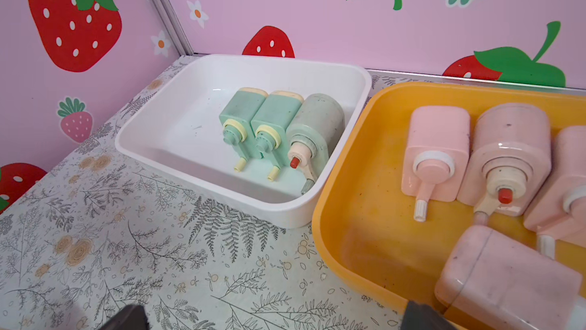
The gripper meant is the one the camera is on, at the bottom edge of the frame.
> How far must the fingertips go to be at the yellow tray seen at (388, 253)?
(A) 0.112 meters
(B) 0.464 meters
(C) 0.228 meters
(D) 0.055 meters
C
